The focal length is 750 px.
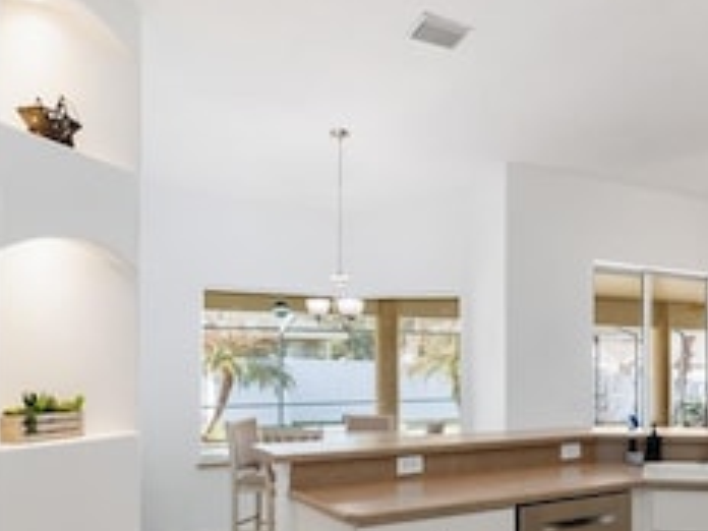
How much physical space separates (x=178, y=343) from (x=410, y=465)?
11.8 ft

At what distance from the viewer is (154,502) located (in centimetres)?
613

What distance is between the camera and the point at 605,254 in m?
5.97

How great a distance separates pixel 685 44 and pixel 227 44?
2.71 metres

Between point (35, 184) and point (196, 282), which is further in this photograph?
point (196, 282)

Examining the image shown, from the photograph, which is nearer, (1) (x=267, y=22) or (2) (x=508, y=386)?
(1) (x=267, y=22)

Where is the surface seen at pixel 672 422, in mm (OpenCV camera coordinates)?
(2932, 1434, 6278)

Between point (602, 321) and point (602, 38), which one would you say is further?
point (602, 321)

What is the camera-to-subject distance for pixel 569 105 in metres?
5.10

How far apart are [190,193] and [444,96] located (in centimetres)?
253

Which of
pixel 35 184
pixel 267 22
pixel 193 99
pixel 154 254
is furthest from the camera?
pixel 154 254

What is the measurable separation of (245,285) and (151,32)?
257cm

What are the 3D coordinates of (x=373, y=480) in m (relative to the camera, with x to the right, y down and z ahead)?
(0.11, 0.94, 3.20)

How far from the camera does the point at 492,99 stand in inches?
200

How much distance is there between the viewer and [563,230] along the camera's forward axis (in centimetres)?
584

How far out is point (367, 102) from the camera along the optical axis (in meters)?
5.31

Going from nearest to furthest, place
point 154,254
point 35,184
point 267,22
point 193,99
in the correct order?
1. point 35,184
2. point 267,22
3. point 193,99
4. point 154,254

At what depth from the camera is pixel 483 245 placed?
237 inches

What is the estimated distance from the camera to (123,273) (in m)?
4.17

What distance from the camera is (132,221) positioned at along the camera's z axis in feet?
13.7

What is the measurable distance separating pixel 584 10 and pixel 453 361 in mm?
3449

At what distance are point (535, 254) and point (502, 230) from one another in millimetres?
324

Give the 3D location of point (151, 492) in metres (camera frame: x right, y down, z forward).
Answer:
(-1.50, 1.81, 6.14)
